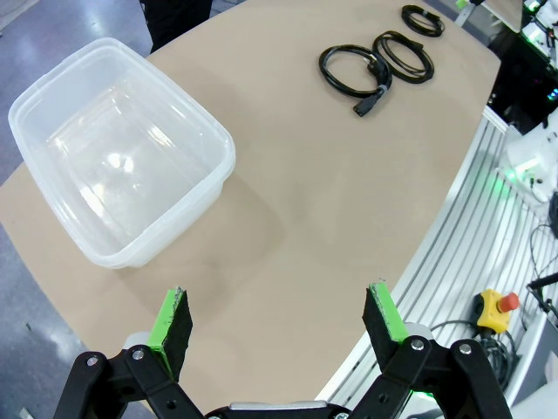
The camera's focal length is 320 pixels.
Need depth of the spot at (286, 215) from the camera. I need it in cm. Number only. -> 45.2
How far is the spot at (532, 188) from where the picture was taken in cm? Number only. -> 69.8
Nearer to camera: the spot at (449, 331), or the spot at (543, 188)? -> spot at (449, 331)
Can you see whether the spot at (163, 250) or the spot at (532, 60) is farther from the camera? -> spot at (532, 60)
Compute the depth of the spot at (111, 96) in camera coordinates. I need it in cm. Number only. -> 46.9
